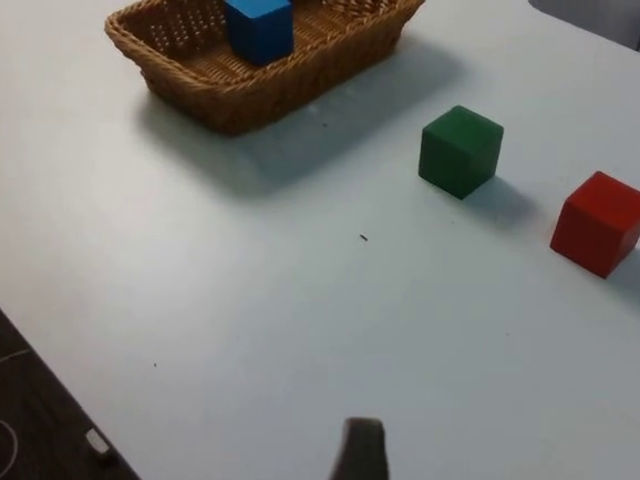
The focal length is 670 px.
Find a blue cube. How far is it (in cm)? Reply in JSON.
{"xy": [259, 27], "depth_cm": 67.4}
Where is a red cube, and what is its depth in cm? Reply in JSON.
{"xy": [601, 222], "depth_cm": 49.5}
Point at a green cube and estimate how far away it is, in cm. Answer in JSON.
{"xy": [461, 150], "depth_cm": 55.4}
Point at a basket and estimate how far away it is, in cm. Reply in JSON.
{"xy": [250, 79], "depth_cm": 58.2}
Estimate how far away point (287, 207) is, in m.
0.579
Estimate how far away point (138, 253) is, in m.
0.544
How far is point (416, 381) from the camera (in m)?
0.462
